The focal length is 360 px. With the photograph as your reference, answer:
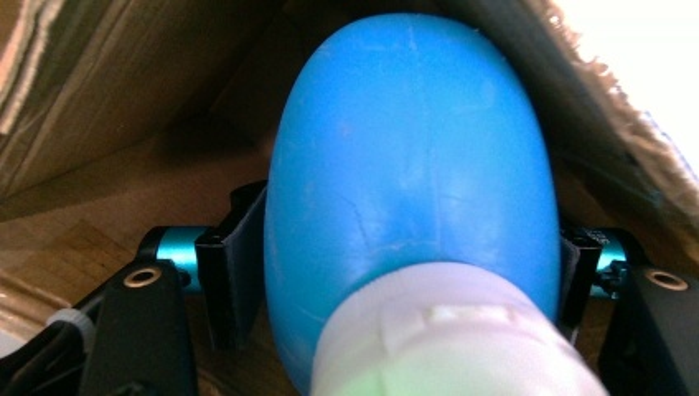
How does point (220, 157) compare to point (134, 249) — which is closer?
point (134, 249)

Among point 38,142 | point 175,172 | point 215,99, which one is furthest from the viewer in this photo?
point 215,99

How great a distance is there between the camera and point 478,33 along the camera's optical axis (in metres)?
0.062

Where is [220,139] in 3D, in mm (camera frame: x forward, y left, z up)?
(177, 64, 29)

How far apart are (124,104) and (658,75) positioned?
280 millimetres

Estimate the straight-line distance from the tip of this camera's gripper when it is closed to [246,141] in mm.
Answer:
120

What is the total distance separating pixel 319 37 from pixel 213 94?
66 mm

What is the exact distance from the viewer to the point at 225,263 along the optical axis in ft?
0.229

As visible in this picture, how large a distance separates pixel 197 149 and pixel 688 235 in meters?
0.156

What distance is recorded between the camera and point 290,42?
0.199 m

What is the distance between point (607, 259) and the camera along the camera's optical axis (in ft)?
0.249

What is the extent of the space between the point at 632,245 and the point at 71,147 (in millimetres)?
127

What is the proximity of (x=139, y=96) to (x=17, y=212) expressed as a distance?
0.039m

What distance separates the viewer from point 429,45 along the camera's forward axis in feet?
0.187

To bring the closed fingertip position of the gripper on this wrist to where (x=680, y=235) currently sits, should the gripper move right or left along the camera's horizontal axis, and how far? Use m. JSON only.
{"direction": "right", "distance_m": 0.052}

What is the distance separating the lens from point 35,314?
62 mm

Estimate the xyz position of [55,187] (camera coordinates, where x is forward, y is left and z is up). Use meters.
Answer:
(0.085, 0.071, 0.003)

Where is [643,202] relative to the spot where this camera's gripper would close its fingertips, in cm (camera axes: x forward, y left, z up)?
(-4.5, -4.7, 0.7)

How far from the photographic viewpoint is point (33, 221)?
76 millimetres

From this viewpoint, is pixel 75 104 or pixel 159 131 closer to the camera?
pixel 75 104

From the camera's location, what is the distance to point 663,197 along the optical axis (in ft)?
0.198

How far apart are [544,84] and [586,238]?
3.7cm

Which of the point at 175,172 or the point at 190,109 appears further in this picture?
the point at 190,109

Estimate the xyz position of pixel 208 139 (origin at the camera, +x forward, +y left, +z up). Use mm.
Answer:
(169, 67, 28)

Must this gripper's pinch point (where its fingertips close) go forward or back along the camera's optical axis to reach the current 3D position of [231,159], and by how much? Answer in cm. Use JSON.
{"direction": "forward", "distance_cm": 5.7}

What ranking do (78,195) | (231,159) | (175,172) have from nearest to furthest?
1. (78,195)
2. (175,172)
3. (231,159)

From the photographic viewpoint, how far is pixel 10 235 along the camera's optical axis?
71 millimetres
